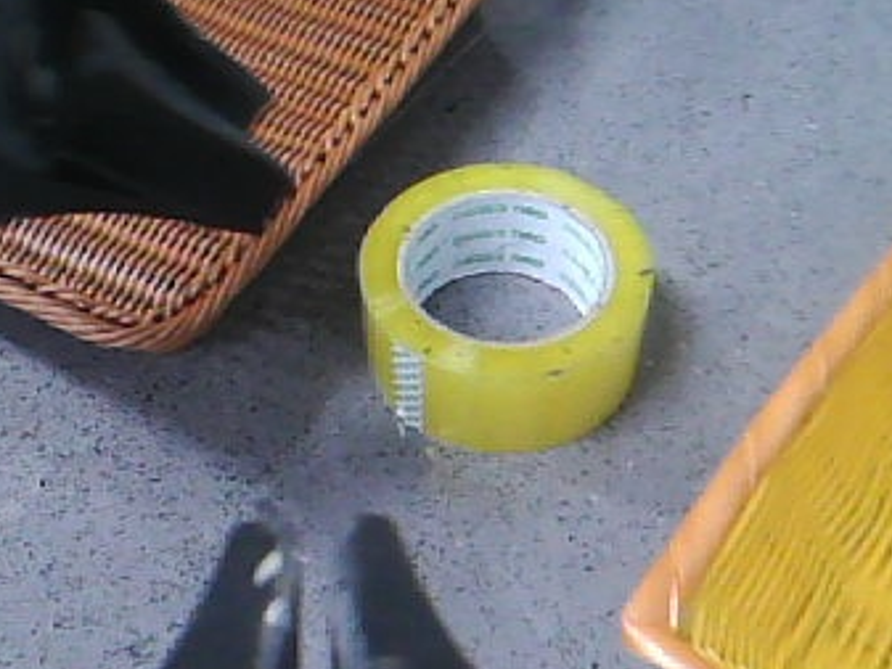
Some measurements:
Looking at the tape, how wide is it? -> around 4.2 inches
